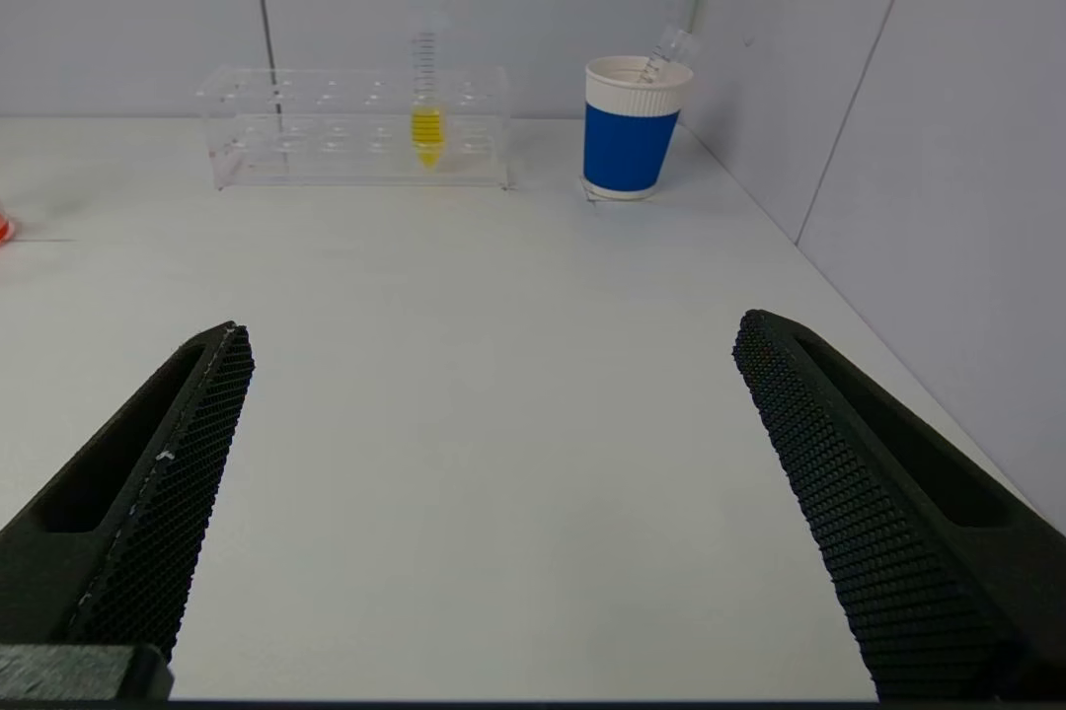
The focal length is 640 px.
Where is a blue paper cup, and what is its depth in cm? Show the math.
Position in the image: (634, 106)
Opposite edges: (635, 198), (640, 56)
Apparent size = √((640 − 635)² + (198 − 56)²) = 142 px
Real size ≈ 10.8 cm
Depth = focal length × real size ÷ apparent size = 640 × 10.8 ÷ 142 = 48.7 cm
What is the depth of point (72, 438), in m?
0.298
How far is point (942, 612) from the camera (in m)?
0.071
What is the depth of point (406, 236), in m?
0.454
